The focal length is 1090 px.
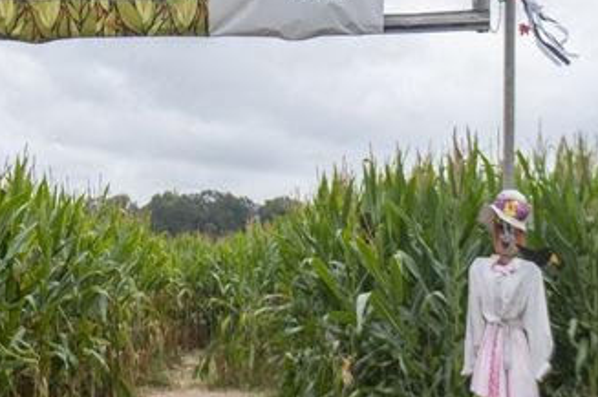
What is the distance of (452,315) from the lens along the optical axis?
7.53m

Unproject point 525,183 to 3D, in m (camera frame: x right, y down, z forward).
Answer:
(1.65, -0.11, 8.01)

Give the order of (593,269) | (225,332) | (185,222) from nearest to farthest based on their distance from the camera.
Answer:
(593,269) < (225,332) < (185,222)

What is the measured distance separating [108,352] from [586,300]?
203 inches

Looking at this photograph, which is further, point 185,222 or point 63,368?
point 185,222

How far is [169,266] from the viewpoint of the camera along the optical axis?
55.1ft

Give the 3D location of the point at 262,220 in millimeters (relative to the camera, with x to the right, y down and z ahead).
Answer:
(-632, 377, 18759)

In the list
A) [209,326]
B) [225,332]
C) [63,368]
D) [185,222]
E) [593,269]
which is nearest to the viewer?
[593,269]

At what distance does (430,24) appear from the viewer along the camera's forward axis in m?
7.92

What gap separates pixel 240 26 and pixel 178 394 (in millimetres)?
7267

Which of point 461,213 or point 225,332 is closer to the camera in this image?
point 461,213

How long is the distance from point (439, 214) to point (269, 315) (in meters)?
4.64

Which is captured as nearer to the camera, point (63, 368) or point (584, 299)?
point (584, 299)

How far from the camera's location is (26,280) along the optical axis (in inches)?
342

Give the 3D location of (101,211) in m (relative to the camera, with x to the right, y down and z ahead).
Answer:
(-2.29, 0.15, 12.58)

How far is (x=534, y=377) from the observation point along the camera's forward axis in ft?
22.5

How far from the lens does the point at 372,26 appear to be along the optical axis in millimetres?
7885

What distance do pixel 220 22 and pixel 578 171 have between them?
278cm

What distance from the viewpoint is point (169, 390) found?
563 inches

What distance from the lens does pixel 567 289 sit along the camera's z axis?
296 inches

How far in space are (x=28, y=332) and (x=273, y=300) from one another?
5848 mm

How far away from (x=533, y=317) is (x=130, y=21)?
348cm

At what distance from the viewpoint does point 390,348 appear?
302 inches
